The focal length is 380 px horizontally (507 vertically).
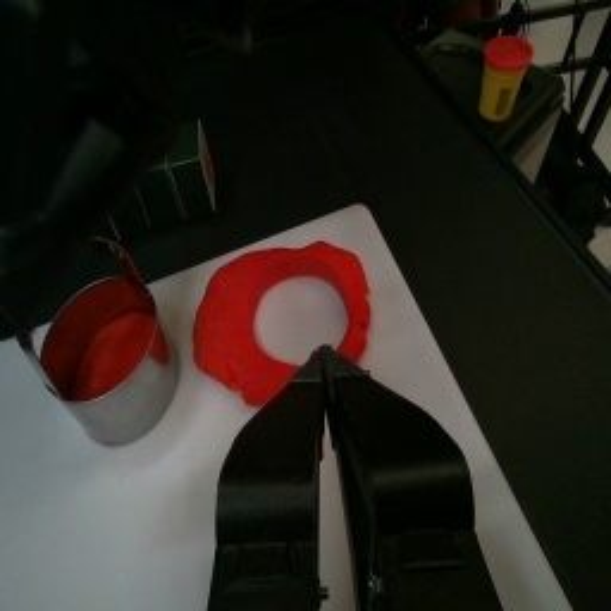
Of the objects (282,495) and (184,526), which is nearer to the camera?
(282,495)

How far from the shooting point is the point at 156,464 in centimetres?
22.1

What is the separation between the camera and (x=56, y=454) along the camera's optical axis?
0.228 metres

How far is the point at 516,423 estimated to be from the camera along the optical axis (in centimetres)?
21.4

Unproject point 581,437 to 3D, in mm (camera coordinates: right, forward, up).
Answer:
(154, 209, -55)

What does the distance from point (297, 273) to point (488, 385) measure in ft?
0.453

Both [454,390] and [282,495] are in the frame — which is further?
[454,390]

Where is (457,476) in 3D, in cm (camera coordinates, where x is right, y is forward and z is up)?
(2.9, 7.2, -2.4)

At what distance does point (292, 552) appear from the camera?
0.230 ft

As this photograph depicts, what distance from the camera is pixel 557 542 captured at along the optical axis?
18.7cm

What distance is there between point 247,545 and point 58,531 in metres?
0.198

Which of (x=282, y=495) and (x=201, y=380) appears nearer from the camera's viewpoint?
(x=282, y=495)

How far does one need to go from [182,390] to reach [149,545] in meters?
0.070

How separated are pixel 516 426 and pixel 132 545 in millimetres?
221

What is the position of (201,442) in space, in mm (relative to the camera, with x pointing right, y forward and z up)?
(-64, 225, -61)

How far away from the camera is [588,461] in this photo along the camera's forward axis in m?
0.204

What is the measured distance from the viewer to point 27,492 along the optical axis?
0.719ft

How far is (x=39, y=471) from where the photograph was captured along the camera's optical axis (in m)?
0.224

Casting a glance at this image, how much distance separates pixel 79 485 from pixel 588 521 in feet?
0.919

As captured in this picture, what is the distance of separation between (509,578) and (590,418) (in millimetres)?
88

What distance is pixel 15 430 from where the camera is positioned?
23.7 cm
